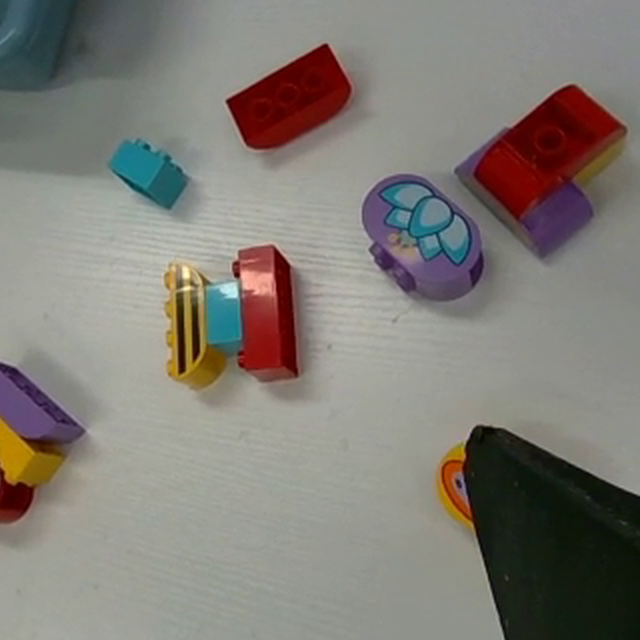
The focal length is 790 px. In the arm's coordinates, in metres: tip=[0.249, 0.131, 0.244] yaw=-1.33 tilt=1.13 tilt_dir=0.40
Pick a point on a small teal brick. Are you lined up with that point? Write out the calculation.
Small teal brick: pixel (145, 167)
Going straight down, the gripper lands at: (403, 497)
Error right in the image ~ -0.125 m
Error up in the image ~ 0.179 m
Image right, in the arm's axes = (cos(yaw), sin(yaw)) = (cos(-1.33), sin(-1.33)) = (0.238, -0.971)
Image up, in the arm's axes = (-sin(yaw), cos(yaw)) = (0.971, 0.238)
Move = error right * image right + error up * image up = -0.125 * (0.238, -0.971) + 0.179 * (0.971, 0.238) = (0.144, 0.164) m
Goal = tip + move = (0.249, 0.131) + (0.144, 0.164) = (0.393, 0.295) m
Distance to move = sqrt(0.144**2 + 0.164**2) = 0.218 m
Lined up (within 0.02 m)? 0.218 >= 0.02, so no
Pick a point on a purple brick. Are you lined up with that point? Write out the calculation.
Purple brick: pixel (7, 391)
Going straight down, the gripper lands at: (403, 497)
Error right in the image ~ -0.204 m
Error up in the image ~ 0.059 m
Image right, in the arm's axes = (cos(yaw), sin(yaw)) = (cos(-1.33), sin(-1.33)) = (0.238, -0.971)
Image up, in the arm's axes = (-sin(yaw), cos(yaw)) = (0.971, 0.238)
Move = error right * image right + error up * image up = -0.204 * (0.238, -0.971) + 0.059 * (0.971, 0.238) = (0.009, 0.212) m
Goal = tip + move = (0.249, 0.131) + (0.009, 0.212) = (0.258, 0.343) m
Distance to move = sqrt(0.009**2 + 0.212**2) = 0.212 m
Lined up (within 0.02 m)? 0.212 >= 0.02, so no
